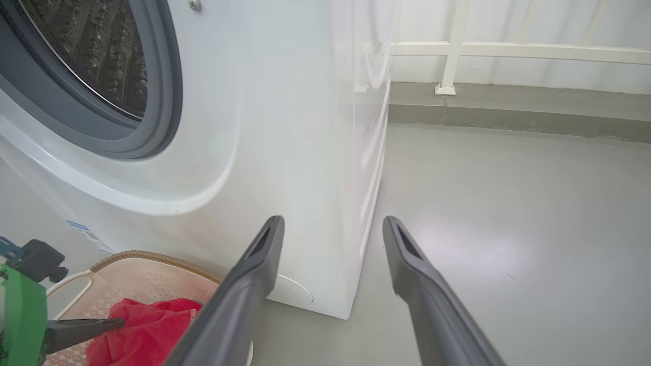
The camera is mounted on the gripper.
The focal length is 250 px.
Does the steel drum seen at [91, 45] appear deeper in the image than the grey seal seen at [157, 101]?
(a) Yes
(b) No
a
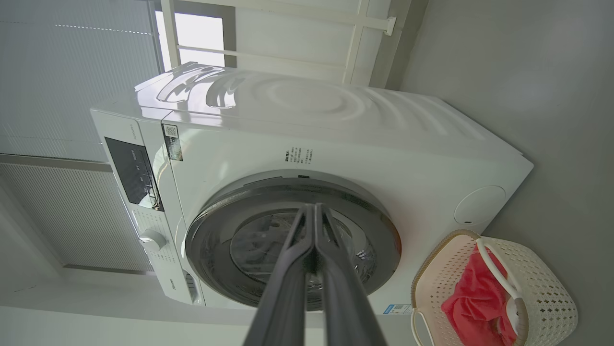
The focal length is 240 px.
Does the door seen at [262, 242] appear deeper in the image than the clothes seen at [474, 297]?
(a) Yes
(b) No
a
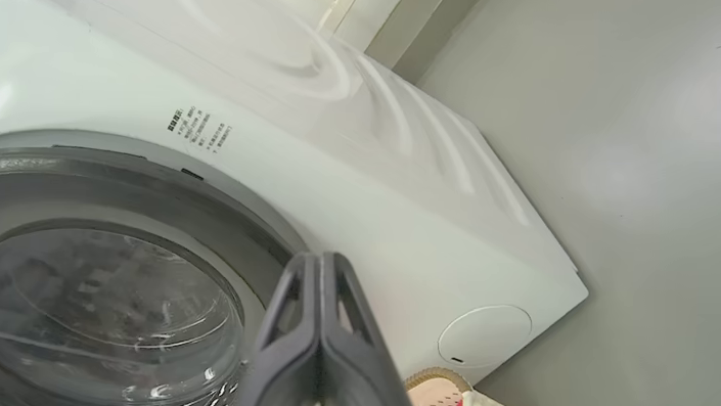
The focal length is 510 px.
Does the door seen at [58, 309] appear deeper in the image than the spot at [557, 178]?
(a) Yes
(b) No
b
